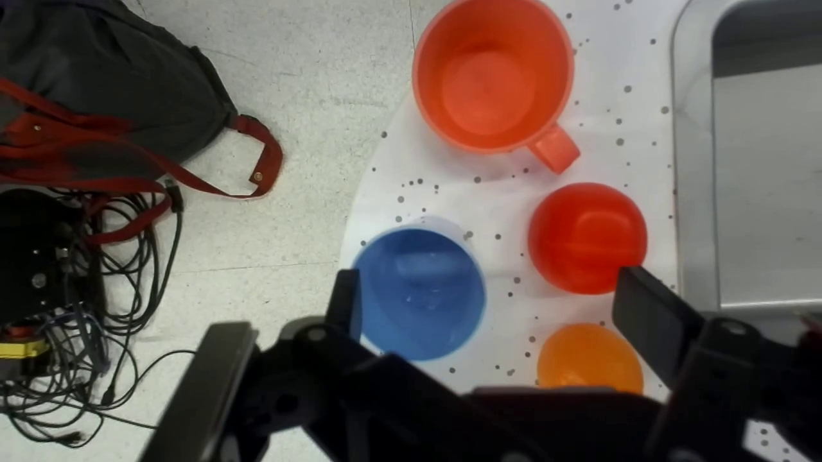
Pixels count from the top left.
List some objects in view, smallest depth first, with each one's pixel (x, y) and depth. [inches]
1. red plastic bowl: [580, 236], 7.0 in
2. orange ball: [584, 354], 7.6 in
3. orange mug: [490, 76], 8.1 in
4. blue cup: [422, 291], 8.9 in
5. gray metal tray: [747, 74], 9.7 in
6. black backpack: [96, 95], 21.7 in

